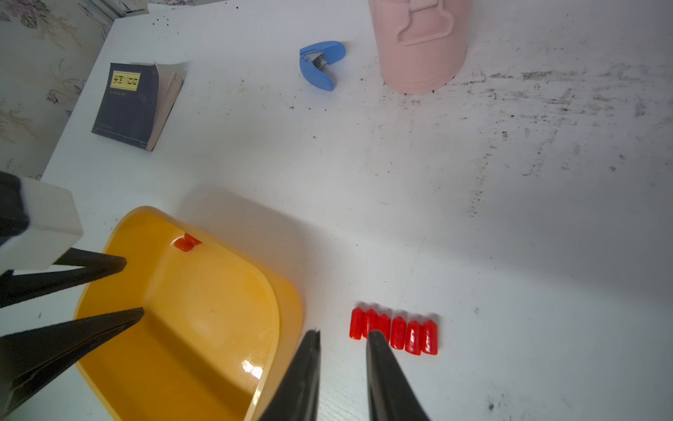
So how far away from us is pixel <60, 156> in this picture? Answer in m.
About 0.478 meters
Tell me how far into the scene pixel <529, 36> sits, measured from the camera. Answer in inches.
About 9.3 inches
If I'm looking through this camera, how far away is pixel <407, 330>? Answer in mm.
About 204 millimeters
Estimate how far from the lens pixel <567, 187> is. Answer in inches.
About 7.7 inches
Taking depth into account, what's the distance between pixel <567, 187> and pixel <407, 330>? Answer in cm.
About 17.4 centimeters
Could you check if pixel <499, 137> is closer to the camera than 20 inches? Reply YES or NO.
YES
